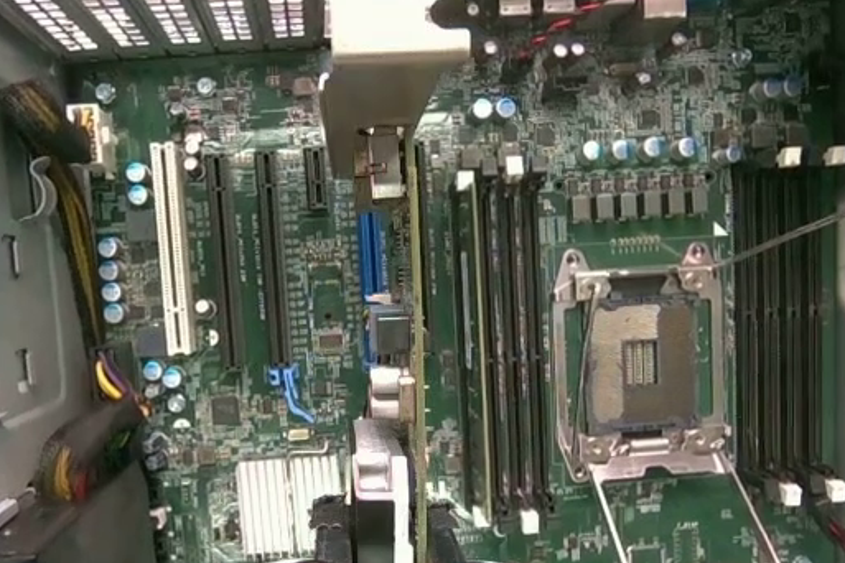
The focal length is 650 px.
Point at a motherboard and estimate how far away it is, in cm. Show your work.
Pixel: (603, 165)
Edge pixels: (109, 332), (830, 313)
Size in pixels = √((830 - 109)² + (332 - 313)²) = 721 px
True size ≈ 31.7 cm
Depth = focal length × true size / size in pixels = 650 × 31.7 / 721 = 28.6 cm
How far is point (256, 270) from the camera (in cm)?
27.6
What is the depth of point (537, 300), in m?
0.28
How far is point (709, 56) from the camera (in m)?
0.28
